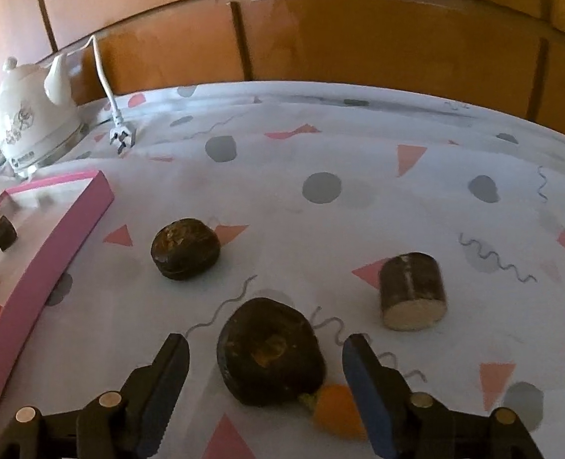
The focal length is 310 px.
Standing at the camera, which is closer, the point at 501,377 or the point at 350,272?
the point at 501,377

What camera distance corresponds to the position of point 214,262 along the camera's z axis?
185 mm

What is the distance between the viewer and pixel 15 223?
0.247 meters

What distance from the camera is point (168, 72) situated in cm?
39.6

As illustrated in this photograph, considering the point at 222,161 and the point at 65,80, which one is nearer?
the point at 222,161

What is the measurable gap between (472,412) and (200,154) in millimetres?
282

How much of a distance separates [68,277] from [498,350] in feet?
0.924

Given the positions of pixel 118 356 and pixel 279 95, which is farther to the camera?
pixel 279 95

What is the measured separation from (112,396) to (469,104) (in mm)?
411

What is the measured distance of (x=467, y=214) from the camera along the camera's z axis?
0.202 metres

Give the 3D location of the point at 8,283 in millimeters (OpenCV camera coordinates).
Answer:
(-232, 40, 180)

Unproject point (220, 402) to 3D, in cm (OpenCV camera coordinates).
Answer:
(-2.8, 7.9, 12.4)

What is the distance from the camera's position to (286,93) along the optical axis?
0.360 m

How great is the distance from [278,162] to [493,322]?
200 mm

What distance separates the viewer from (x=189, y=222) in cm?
18.7

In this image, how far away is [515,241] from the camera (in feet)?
0.593

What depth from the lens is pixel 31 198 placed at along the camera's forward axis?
259 millimetres
